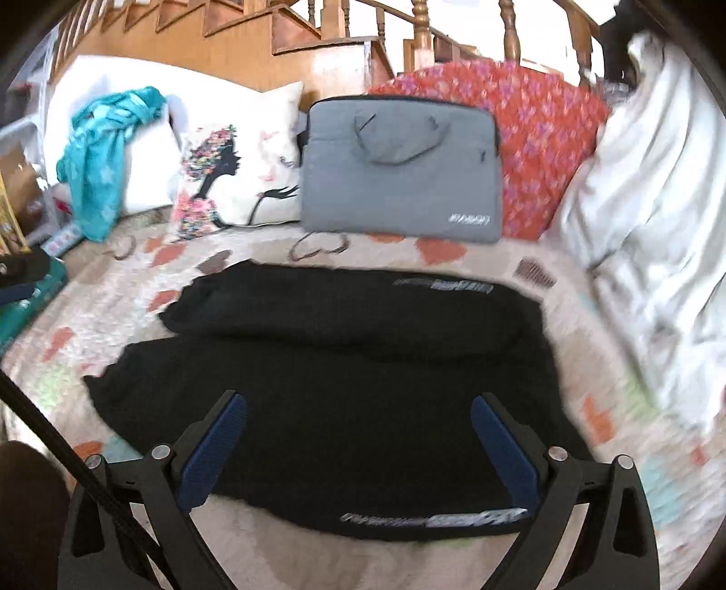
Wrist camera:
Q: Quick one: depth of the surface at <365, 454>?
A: 21.7 cm
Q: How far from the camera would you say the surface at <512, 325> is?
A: 30.8 cm
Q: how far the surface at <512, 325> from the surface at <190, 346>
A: 39.7 cm
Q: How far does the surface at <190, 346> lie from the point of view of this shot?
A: 30.0 cm
